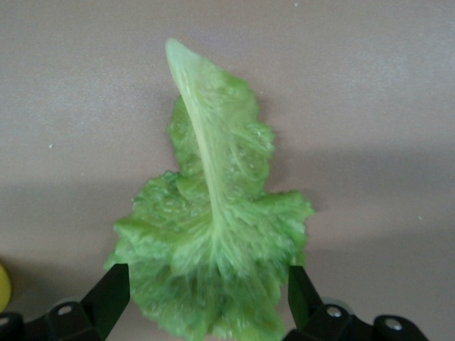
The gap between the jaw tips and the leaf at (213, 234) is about 0.030m.
